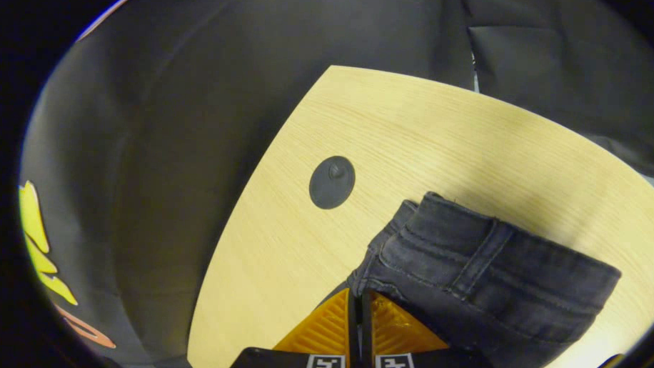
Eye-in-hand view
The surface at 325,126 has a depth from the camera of 26.5 cm.
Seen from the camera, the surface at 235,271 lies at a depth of 31.7 cm.
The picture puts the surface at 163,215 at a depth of 29.4 cm.
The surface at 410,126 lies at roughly 19.0 cm from the camera.
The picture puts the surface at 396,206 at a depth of 17.8 cm.
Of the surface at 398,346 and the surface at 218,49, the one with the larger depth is the surface at 218,49.
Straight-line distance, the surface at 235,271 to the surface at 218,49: 35.9 cm.
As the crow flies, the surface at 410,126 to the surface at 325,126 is 10.8 cm.
